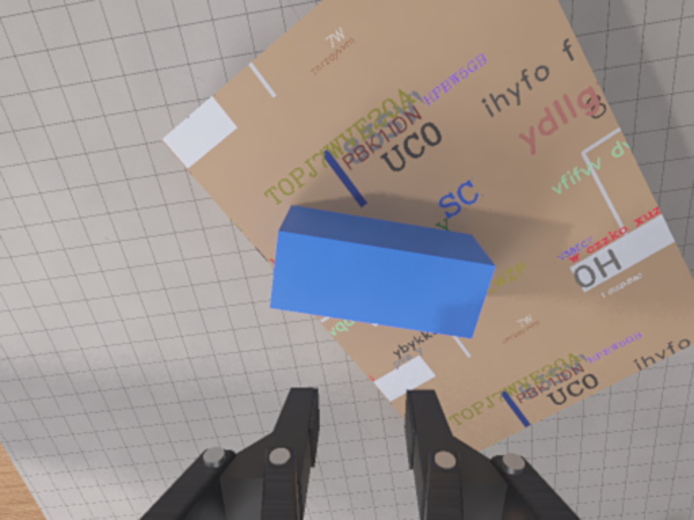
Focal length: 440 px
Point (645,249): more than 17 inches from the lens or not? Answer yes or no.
No
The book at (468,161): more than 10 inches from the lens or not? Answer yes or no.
No
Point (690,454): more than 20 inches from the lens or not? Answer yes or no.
No
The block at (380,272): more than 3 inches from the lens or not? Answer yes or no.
Yes
